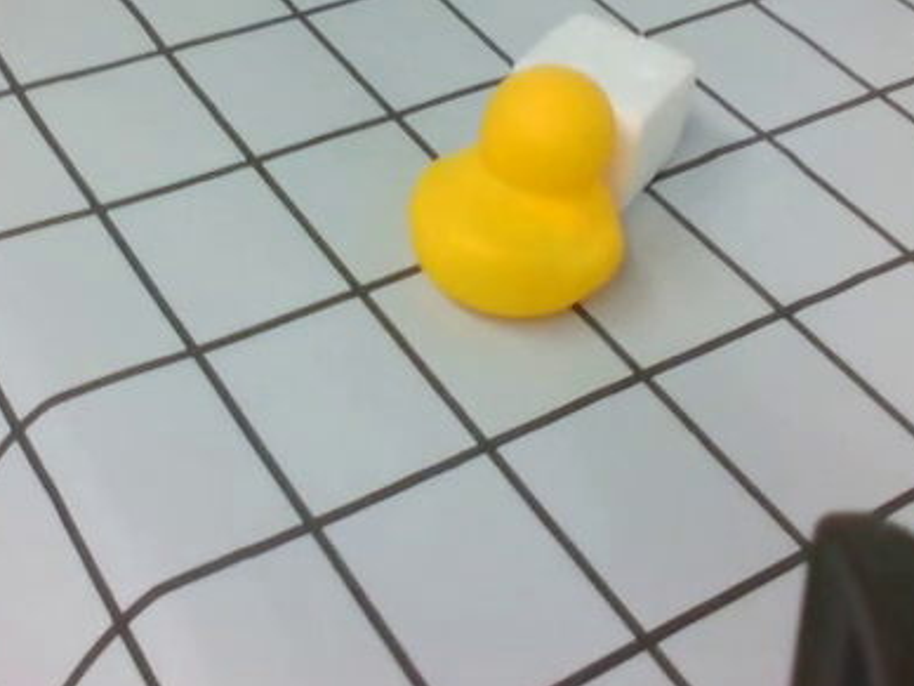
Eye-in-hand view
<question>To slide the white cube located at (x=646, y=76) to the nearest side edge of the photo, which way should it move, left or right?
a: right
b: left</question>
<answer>a: right</answer>
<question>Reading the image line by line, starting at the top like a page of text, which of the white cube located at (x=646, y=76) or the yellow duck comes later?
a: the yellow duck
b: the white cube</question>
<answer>a: the yellow duck</answer>
